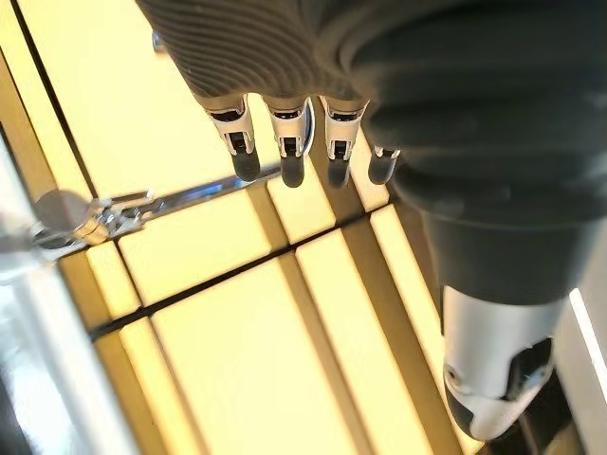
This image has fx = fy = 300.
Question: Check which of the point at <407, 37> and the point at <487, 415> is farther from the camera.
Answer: The point at <487, 415> is more distant.

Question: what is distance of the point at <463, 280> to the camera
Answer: Looks like 6.8 centimeters.

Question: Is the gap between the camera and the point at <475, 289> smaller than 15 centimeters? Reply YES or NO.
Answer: YES

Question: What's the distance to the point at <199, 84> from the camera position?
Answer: Looks like 9.0 centimeters.

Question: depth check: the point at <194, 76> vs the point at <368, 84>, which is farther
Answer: That's the point at <194, 76>.

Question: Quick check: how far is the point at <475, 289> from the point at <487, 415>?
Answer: 4.0 centimeters or so.

